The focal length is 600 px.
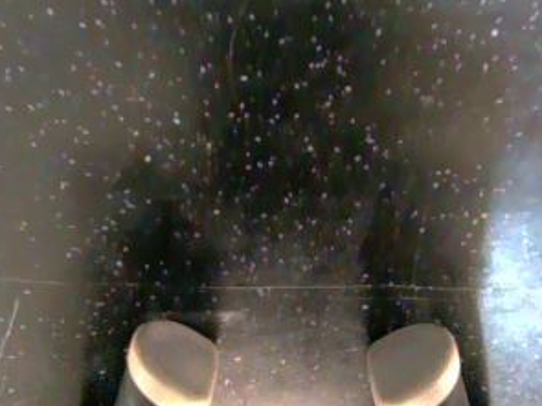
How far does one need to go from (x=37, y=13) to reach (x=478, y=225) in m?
0.063

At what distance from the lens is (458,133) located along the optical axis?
7.8 centimetres

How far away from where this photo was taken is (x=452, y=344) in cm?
8.2

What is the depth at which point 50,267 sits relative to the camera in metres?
0.083

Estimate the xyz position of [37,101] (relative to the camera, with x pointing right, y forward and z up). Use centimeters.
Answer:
(-2.9, 7.6, 1.3)

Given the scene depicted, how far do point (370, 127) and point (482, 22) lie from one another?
0.018 meters

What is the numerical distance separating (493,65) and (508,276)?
0.030m

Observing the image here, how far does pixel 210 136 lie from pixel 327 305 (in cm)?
3.0

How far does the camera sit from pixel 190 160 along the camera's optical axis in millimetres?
78

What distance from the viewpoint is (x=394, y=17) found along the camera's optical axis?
2.89 inches

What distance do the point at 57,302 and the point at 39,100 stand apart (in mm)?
29

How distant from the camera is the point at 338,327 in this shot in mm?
87

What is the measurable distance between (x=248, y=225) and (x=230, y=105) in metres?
0.016

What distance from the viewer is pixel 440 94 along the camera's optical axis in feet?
0.251

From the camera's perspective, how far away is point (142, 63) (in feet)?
0.244

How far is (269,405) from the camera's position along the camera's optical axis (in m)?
0.091

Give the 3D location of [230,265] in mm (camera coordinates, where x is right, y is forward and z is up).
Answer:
(-6, 83, -9)

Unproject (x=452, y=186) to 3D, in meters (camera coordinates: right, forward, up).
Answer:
(0.024, 0.080, 0.002)
